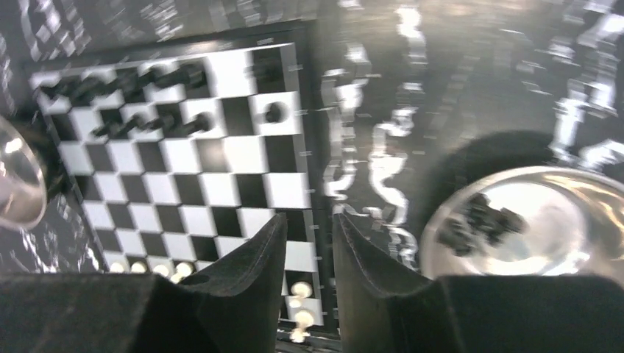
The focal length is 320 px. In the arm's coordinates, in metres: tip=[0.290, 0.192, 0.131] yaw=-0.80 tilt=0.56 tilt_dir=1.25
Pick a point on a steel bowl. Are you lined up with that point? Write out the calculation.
Steel bowl: at (566, 201)
Where the gripper would land: (352, 153)
Gap right in the image ~ 0.155 m
Gap up in the image ~ -0.023 m
Image right, in the arm's axes = (cos(yaw), sin(yaw)) = (cos(-0.80), sin(-0.80)) = (0.697, -0.717)
Image up, in the arm's axes = (-sin(yaw), cos(yaw)) = (0.717, 0.697)
Move = gap right * image right + gap up * image up = 0.155 * (0.697, -0.717) + (-0.023) * (0.717, 0.697) = (0.092, -0.127) m
Goal = tip + move = (0.290, 0.192) + (0.092, -0.127) = (0.382, 0.065) m
Distance to move = sqrt(0.092**2 + (-0.127)**2) = 0.157 m
Lined up (within 0.02 m)? 0.157 >= 0.02, so no
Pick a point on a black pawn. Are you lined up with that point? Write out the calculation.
Black pawn: at (274, 115)
Where the gripper would land: (352, 153)
Gap right in the image ~ -0.057 m
Gap up in the image ~ 0.030 m
Image right, in the arm's axes = (cos(yaw), sin(yaw)) = (cos(-0.80), sin(-0.80)) = (0.697, -0.717)
Image up, in the arm's axes = (-sin(yaw), cos(yaw)) = (0.717, 0.697)
Move = gap right * image right + gap up * image up = -0.057 * (0.697, -0.717) + 0.030 * (0.717, 0.697) = (-0.018, 0.062) m
Goal = tip + move = (0.290, 0.192) + (-0.018, 0.062) = (0.272, 0.254) m
Distance to move = sqrt((-0.018)**2 + 0.062**2) = 0.065 m
Lined up (within 0.02 m)? 0.065 >= 0.02, so no
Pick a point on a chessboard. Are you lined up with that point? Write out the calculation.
Chessboard: at (180, 117)
Where the gripper would land: (352, 153)
Gap right in the image ~ -0.141 m
Gap up in the image ~ 0.026 m
Image right, in the arm's axes = (cos(yaw), sin(yaw)) = (cos(-0.80), sin(-0.80)) = (0.697, -0.717)
Image up, in the arm's axes = (-sin(yaw), cos(yaw)) = (0.717, 0.697)
Move = gap right * image right + gap up * image up = -0.141 * (0.697, -0.717) + 0.026 * (0.717, 0.697) = (-0.080, 0.119) m
Goal = tip + move = (0.290, 0.192) + (-0.080, 0.119) = (0.210, 0.311) m
Distance to move = sqrt((-0.080)**2 + 0.119**2) = 0.143 m
Lined up (within 0.02 m)? 0.143 >= 0.02, so no
